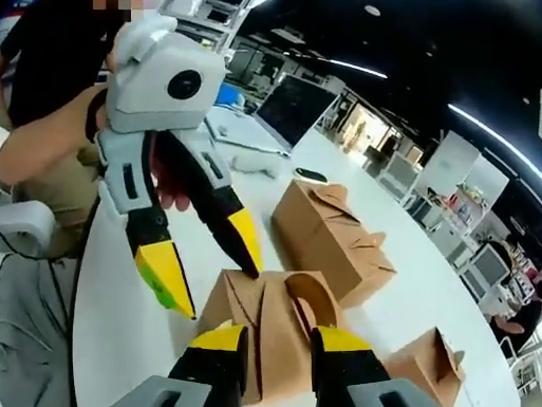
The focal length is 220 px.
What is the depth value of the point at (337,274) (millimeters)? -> 243
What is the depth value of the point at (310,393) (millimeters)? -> 158
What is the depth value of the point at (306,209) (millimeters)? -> 307
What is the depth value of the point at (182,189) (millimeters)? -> 173
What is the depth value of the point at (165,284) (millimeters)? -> 104
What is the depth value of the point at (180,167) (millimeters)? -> 163
